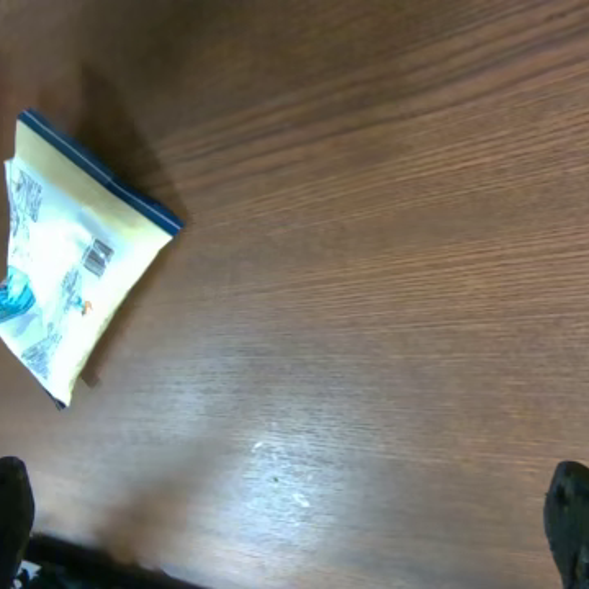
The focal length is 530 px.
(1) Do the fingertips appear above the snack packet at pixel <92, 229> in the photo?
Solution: no
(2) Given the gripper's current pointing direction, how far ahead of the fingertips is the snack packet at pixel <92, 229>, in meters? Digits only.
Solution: 0.278
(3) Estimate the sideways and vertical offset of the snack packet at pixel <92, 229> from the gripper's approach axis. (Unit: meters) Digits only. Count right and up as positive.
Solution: (-0.136, -0.041)
